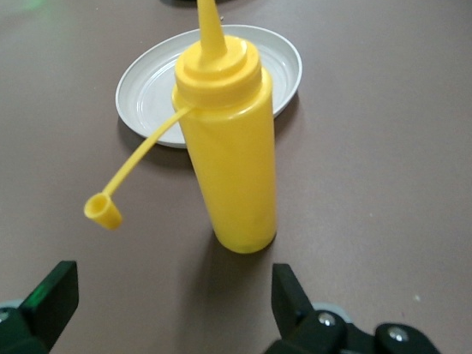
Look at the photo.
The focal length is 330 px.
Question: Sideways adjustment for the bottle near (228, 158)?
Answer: 0.024 metres right

